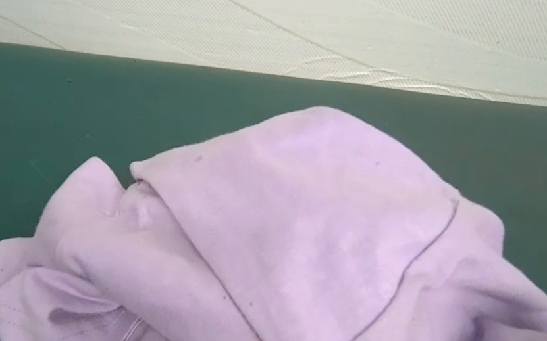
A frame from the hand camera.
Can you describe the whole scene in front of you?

A crumpled piece of pale lilac fabric with visible seams lies on a dark green surface. Behind it, along the top of the view, is a whitish textured material with a pattern of fine lines and curves.

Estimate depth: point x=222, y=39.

426 mm

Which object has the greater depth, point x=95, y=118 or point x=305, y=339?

point x=95, y=118

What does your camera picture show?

It shows a rumpled light purple fabric item on a dark green surface, with a pale patterned material behind it.

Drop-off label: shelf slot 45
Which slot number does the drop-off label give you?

The label gives slot number 45.

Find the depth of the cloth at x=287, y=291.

162 mm

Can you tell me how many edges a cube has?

A cube has 12 edges.

